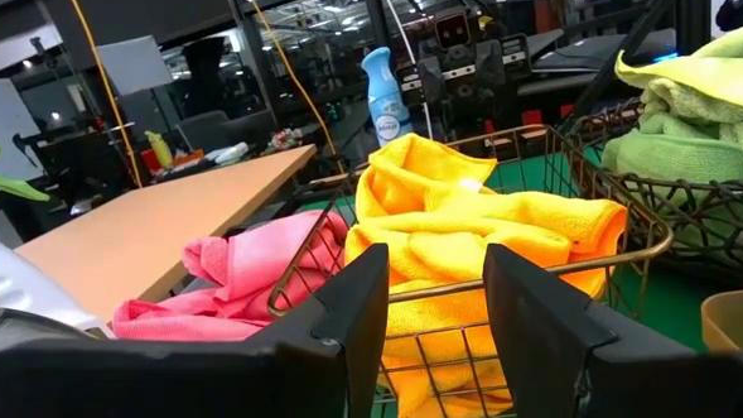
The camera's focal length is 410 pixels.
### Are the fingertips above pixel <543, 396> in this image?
yes

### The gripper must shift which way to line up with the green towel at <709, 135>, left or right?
right

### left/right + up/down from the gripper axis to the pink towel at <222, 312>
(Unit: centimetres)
left 16.1, down 16.9

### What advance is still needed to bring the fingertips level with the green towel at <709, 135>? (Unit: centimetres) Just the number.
19.8

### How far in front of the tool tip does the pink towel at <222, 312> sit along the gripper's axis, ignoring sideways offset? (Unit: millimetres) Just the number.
211

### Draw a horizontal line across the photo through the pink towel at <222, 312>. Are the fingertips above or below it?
above

